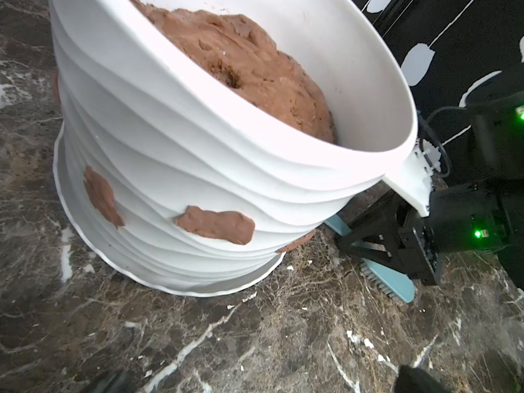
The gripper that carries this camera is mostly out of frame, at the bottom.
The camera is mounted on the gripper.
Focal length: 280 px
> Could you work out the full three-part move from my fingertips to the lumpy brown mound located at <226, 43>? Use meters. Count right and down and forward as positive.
[-0.027, -0.104, 0.177]
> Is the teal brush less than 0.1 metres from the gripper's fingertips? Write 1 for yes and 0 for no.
0
